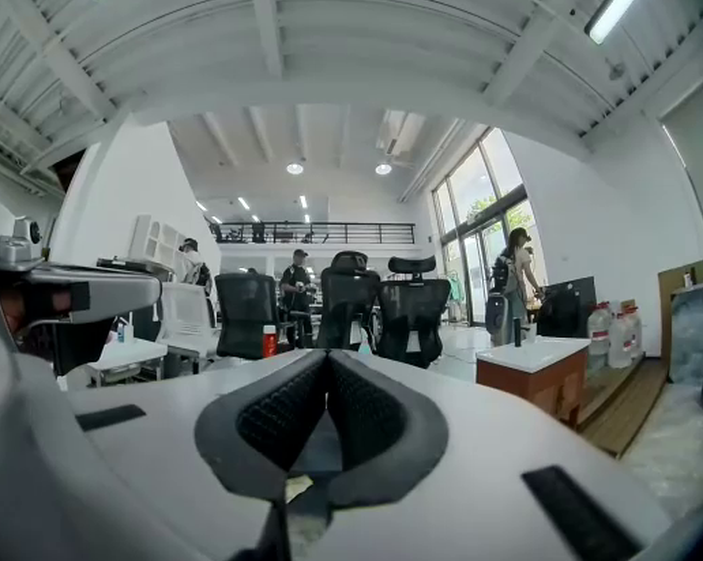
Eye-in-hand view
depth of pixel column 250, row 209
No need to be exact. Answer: 588 cm
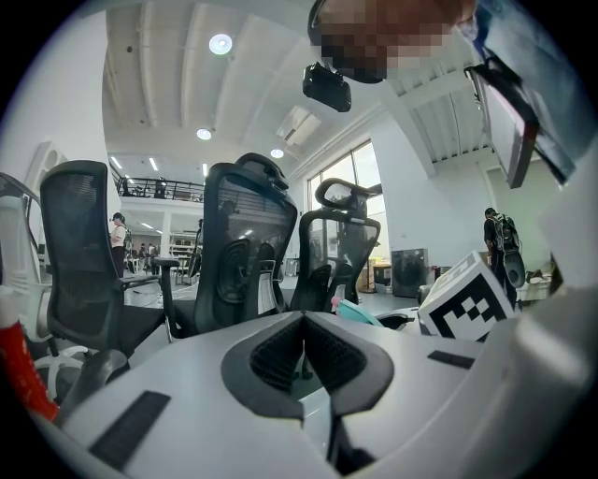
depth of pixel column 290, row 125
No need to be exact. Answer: 370 cm
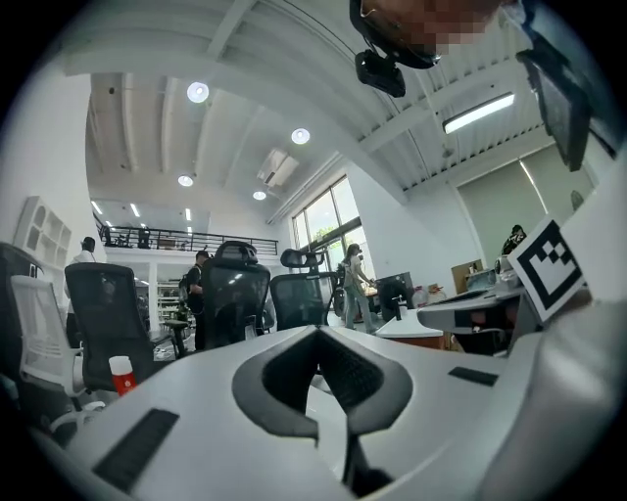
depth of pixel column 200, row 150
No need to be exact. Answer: 359 cm
